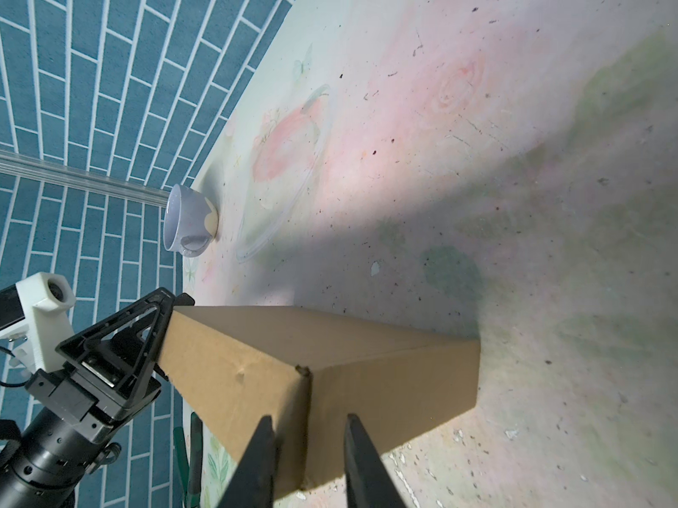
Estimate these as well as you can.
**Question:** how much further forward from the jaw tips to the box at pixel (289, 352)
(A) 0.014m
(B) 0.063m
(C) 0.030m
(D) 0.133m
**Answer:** (C) 0.030m

